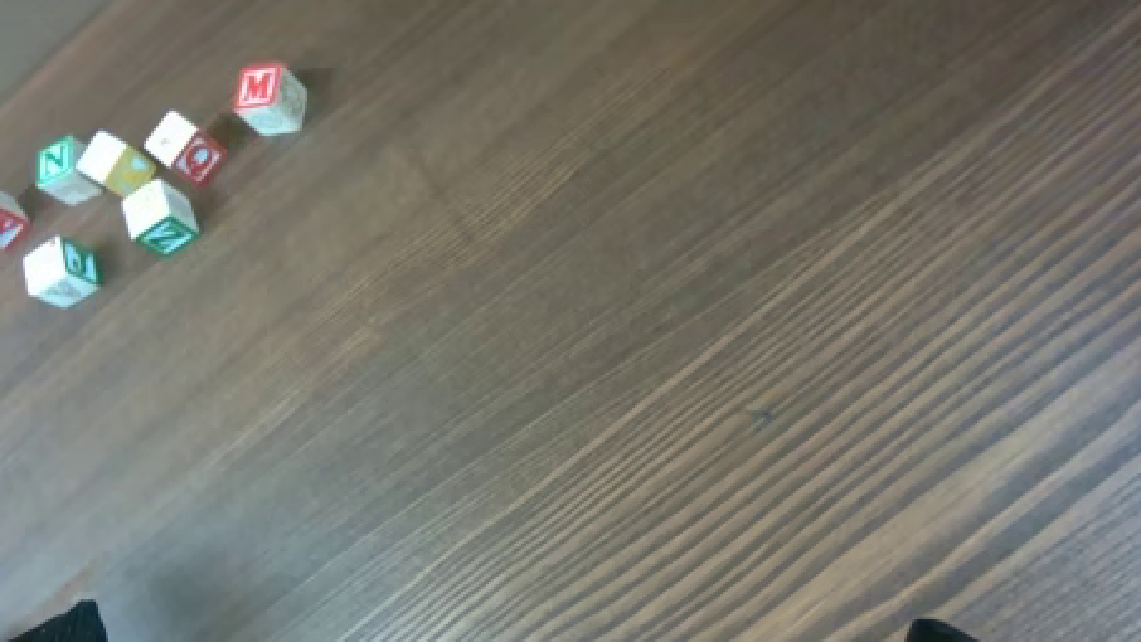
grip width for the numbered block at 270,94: 4.1 centimeters
